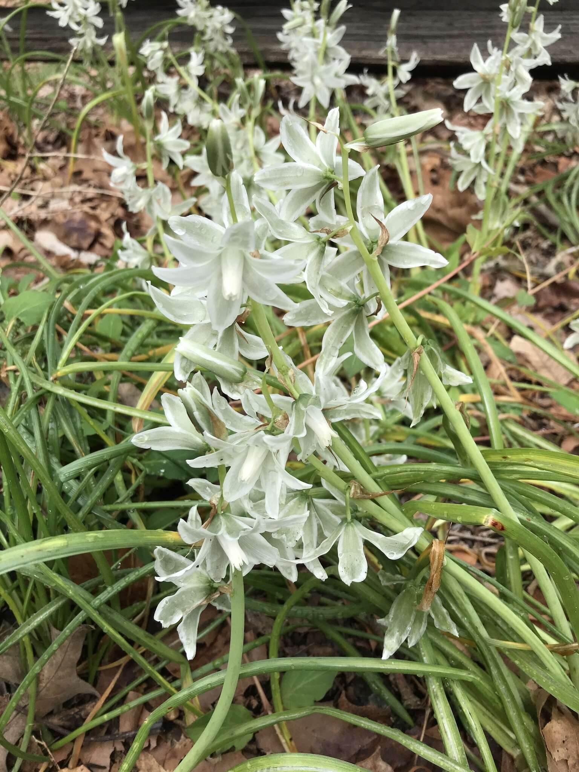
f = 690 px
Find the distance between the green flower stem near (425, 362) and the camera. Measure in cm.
24.3
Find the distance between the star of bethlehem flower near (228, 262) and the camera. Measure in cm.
19.3
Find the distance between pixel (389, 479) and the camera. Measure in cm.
28.4
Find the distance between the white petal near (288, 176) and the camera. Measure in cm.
22.2
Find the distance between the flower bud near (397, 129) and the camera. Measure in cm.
22.0
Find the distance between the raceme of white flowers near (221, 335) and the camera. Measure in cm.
21.9
